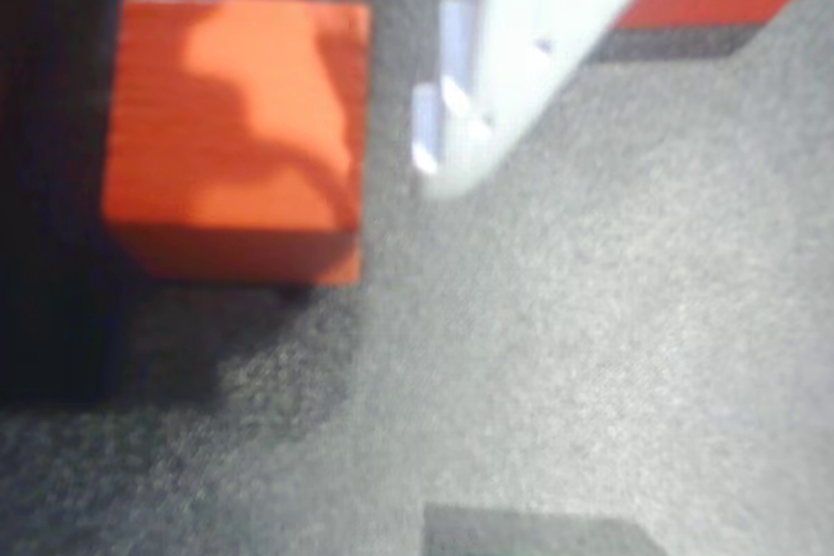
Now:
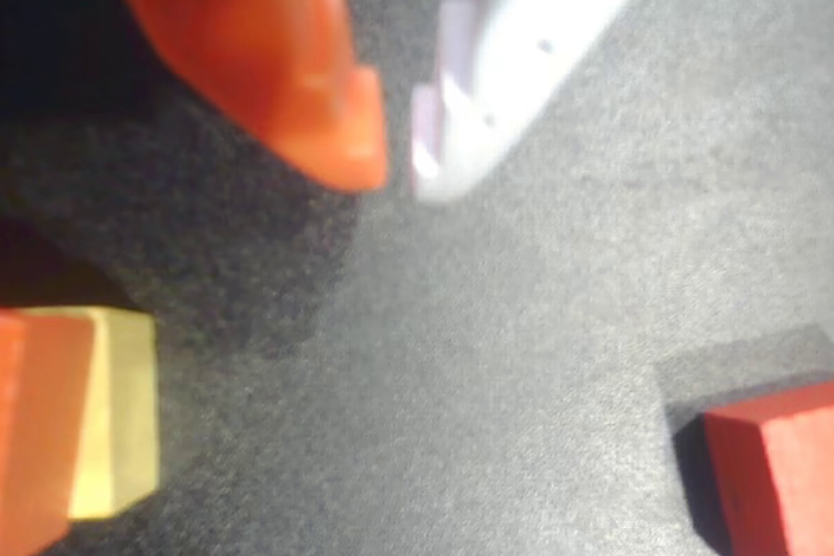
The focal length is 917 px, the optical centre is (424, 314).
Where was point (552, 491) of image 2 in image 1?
out of view
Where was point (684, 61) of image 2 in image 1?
out of view
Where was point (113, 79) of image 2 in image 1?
out of view
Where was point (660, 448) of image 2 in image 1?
out of view
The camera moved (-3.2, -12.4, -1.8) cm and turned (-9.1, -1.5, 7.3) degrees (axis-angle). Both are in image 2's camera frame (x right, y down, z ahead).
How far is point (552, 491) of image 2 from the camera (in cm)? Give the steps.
Same point in image 1: out of view, so can't triangulate
Depth by eye ≈ 16.2 cm
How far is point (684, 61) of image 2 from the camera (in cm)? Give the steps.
Same point in image 1: out of view, so can't triangulate
Depth by eye ≈ 16.8 cm
